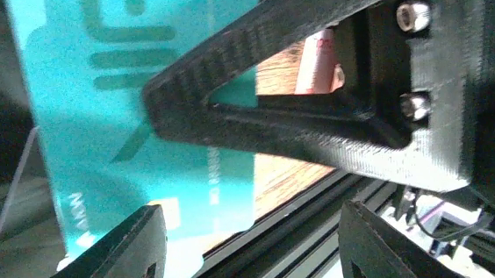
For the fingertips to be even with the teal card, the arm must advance 1 centimetre.
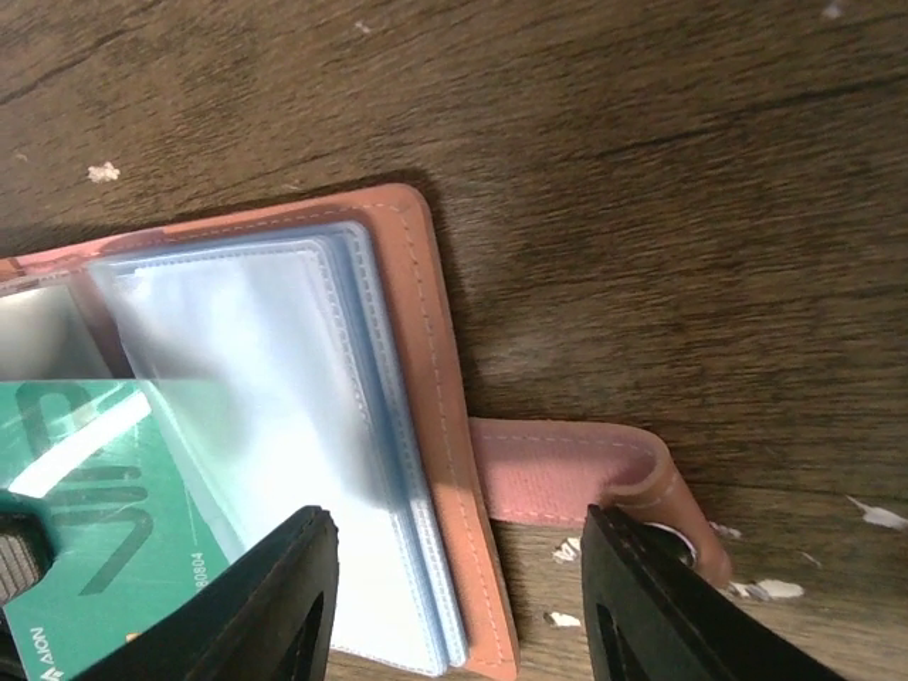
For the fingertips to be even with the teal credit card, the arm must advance 2 centimetres.
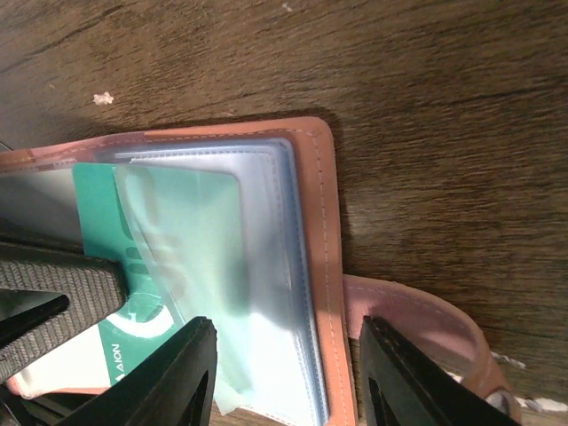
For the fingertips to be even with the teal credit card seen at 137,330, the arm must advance 2 centimetres.
